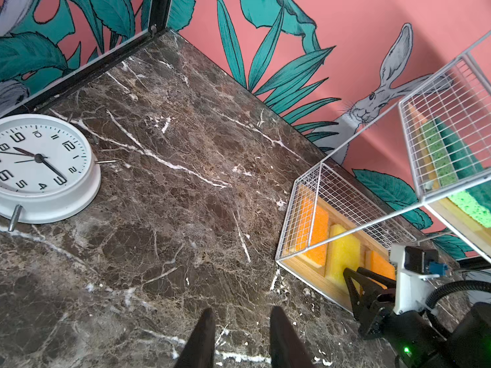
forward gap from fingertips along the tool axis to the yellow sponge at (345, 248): 29.0 cm.
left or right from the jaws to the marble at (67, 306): Left.
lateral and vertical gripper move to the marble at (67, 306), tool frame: Left 18.6 cm and down 12.6 cm.
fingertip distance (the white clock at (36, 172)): 27.7 cm.
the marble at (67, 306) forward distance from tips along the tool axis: 10.6 cm.
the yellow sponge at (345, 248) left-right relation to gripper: Right.
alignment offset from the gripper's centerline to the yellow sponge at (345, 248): Right 21.6 cm and down 21.0 cm.
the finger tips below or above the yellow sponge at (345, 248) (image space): Below.
